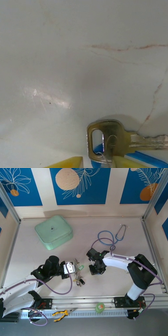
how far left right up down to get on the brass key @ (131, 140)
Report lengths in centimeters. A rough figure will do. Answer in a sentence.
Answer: Aligning the claw with the brass key @ (131, 140) in the gripper's frame takes 2 cm right and 1 cm up.
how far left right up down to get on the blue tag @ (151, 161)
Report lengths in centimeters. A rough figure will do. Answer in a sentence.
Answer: Aligning the claw with the blue tag @ (151, 161) in the gripper's frame takes 3 cm right and 0 cm up.
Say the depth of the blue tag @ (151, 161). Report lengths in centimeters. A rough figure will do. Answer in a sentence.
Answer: The camera is separated from the blue tag @ (151, 161) by 10 cm.
